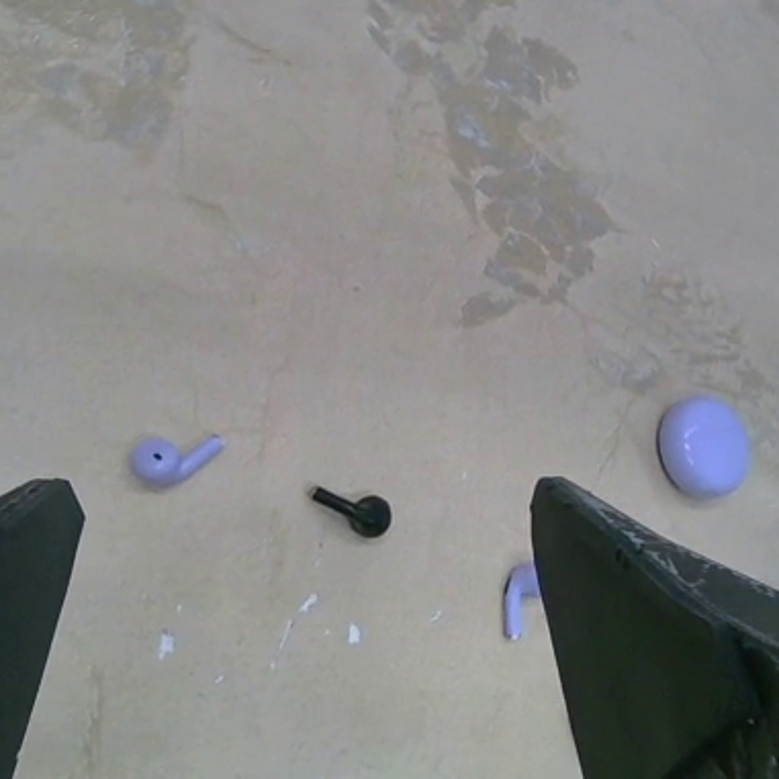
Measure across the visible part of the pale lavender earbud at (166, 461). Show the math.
Real size ≈ 2.7 cm
Edge pixels: (131, 461), (209, 461)
Size in pixels = 209 - 131 = 78 px
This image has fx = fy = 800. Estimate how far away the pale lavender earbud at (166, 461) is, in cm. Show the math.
Depth = focal length × real size / size in pixels = 800 × 2.7 / 78 = 27.7 cm
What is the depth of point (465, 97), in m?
0.385
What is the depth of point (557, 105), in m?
0.412
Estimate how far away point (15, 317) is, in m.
0.270
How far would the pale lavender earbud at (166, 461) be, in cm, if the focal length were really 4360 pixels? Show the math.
Depth = focal length × real size / size in pixels = 4360 × 2.7 / 78 = 150.9 cm
